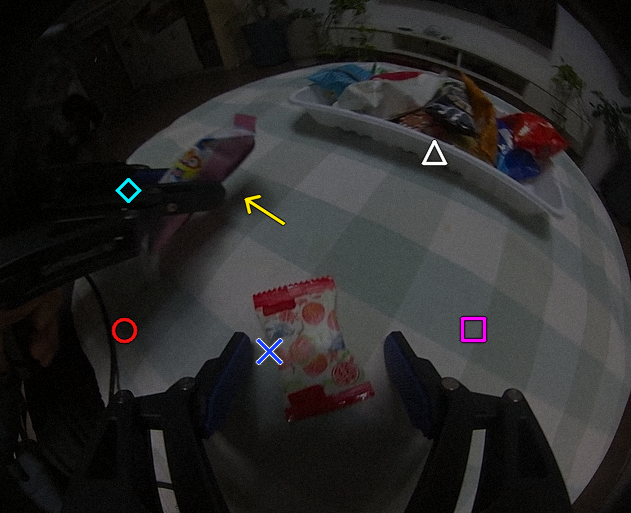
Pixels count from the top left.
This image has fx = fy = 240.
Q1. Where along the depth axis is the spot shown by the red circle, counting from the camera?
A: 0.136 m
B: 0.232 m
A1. A

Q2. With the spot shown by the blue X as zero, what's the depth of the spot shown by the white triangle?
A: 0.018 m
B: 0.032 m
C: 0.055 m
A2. B

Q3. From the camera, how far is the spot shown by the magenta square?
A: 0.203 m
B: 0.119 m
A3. B

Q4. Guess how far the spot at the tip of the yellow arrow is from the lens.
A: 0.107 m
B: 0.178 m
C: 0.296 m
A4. B

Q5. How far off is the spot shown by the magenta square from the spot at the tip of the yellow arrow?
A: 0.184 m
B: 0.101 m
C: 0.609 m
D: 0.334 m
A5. A

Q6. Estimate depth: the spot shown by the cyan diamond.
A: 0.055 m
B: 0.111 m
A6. B

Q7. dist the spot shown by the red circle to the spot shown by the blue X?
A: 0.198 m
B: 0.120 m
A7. B

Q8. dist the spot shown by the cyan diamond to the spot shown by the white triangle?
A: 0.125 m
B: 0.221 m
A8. B

